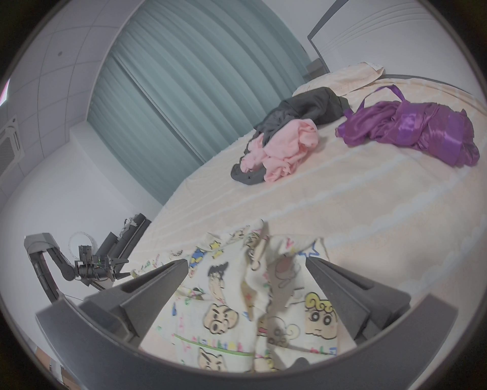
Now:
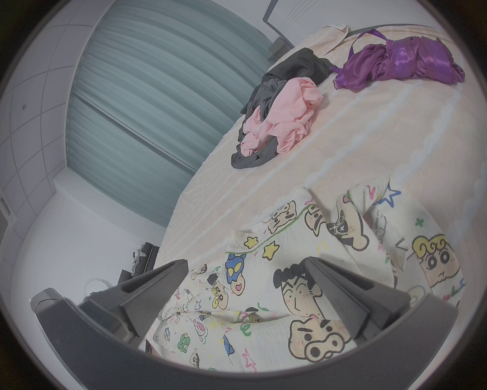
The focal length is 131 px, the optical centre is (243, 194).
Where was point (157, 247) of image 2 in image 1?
[148, 221]
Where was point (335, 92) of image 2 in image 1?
[334, 139]
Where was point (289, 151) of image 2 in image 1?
[272, 182]
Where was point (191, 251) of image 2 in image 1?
[176, 236]
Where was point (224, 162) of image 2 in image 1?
[228, 166]
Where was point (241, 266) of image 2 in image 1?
[201, 259]
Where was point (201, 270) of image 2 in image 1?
[177, 253]
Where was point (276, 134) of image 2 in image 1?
[265, 166]
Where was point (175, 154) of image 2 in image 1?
[191, 141]
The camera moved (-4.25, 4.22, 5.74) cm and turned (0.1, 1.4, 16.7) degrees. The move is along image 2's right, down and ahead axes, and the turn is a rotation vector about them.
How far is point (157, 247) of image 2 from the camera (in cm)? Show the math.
Same point in image 1: (148, 221)
Lens distortion: too large to triangulate
Depth by eye: about 206.1 cm
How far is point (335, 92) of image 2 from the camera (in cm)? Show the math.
Same point in image 1: (334, 139)
Lens distortion: too large to triangulate
Depth by eye: about 20.9 cm
